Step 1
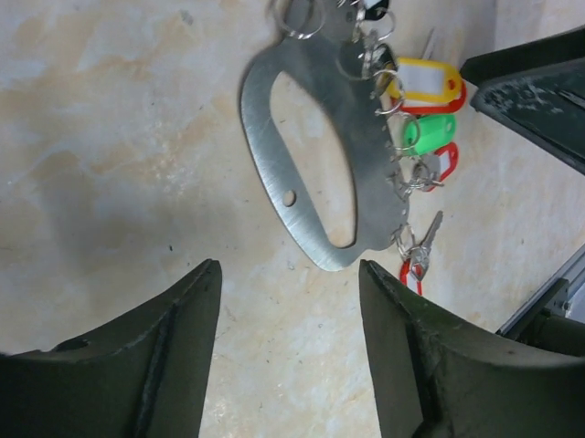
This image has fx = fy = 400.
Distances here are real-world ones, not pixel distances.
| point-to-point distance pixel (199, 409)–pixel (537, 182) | 411mm. |
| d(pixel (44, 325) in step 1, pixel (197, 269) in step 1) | 55mm. |
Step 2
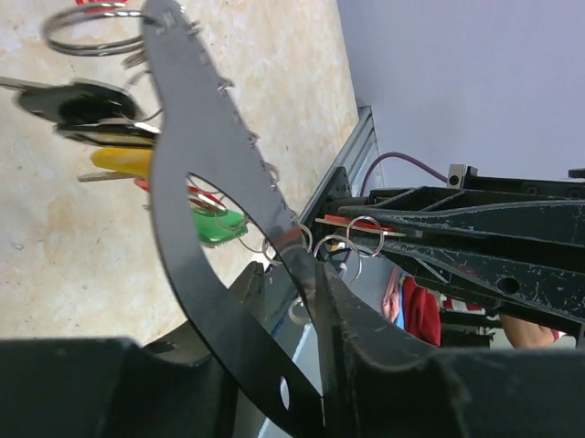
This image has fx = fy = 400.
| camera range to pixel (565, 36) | 573mm. |
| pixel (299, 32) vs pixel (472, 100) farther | Pixel (472, 100). |
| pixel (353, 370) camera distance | 66mm. |
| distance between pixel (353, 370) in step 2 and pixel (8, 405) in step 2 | 49mm. |
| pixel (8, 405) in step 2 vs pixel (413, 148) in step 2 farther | Pixel (413, 148) in step 2. |
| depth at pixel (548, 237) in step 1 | 460mm. |
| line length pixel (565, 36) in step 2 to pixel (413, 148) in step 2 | 287mm. |
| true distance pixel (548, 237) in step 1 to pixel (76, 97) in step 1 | 502mm. |
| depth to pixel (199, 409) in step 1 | 118mm. |
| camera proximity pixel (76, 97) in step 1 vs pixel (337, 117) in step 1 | Pixel (76, 97) in step 1. |
